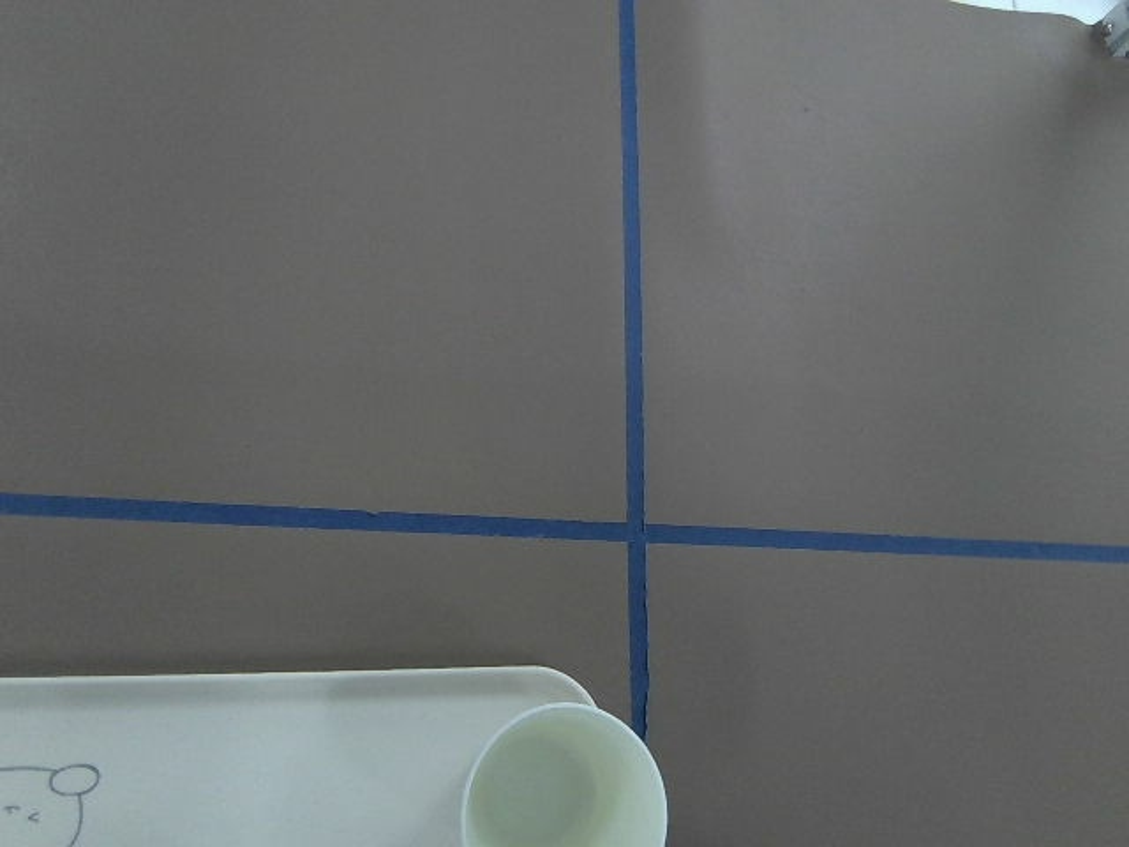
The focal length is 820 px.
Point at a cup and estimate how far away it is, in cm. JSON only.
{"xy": [567, 777], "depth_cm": 38.0}
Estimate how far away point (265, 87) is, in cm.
46.3
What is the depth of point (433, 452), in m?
0.417
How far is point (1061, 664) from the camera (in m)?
0.447
